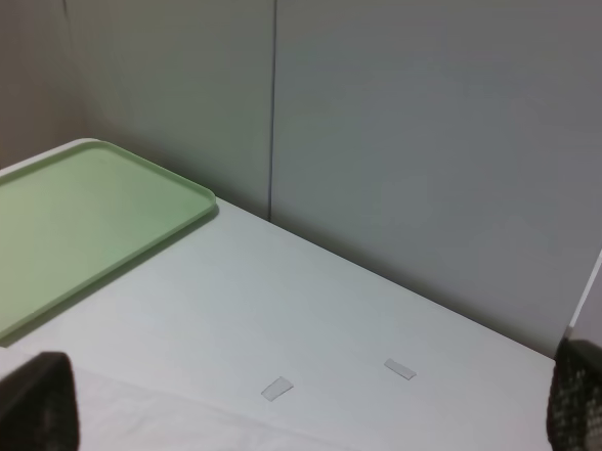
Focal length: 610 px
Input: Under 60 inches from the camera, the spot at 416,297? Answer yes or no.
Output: Yes.
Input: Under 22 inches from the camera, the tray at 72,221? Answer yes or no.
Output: No.
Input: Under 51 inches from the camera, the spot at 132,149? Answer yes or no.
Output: Yes.
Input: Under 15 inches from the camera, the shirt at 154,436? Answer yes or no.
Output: No.
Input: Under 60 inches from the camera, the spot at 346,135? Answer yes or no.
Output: Yes.
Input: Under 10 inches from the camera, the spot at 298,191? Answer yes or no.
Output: No.
